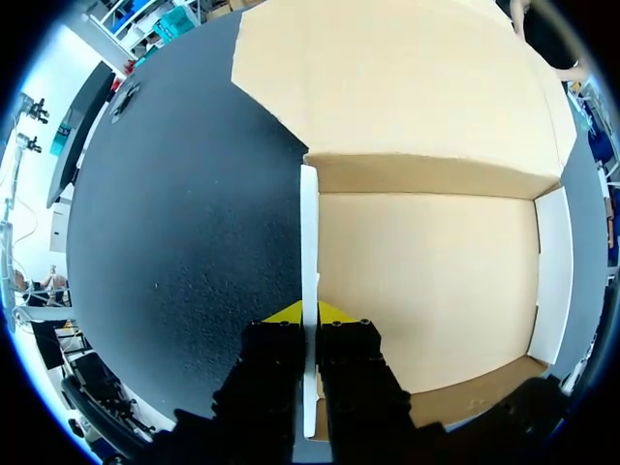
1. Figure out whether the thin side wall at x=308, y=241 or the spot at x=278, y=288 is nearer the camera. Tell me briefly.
The thin side wall at x=308, y=241 is nearer the lens.
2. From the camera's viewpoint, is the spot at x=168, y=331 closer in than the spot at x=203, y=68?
Yes
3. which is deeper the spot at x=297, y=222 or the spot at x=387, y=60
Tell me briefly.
The more distant is the spot at x=297, y=222.
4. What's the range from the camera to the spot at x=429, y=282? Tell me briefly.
I'd say 0.097 m.
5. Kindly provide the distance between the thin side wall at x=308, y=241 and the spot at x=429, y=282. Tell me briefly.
They're about 0.072 m apart.
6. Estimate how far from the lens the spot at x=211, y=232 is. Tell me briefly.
The spot at x=211, y=232 sits about 0.127 m away.
